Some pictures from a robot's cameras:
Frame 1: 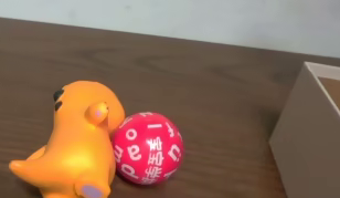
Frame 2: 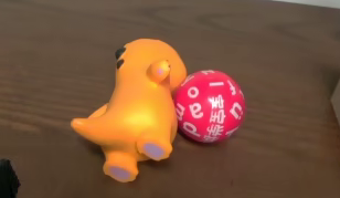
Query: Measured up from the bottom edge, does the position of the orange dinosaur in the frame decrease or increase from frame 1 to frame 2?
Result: increase
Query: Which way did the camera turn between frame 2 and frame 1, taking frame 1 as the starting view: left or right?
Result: left
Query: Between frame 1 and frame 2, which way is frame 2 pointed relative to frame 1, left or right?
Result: left
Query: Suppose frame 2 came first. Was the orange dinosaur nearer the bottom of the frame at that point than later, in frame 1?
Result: no
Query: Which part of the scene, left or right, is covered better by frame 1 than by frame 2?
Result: right
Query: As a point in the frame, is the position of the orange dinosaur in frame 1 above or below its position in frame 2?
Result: below
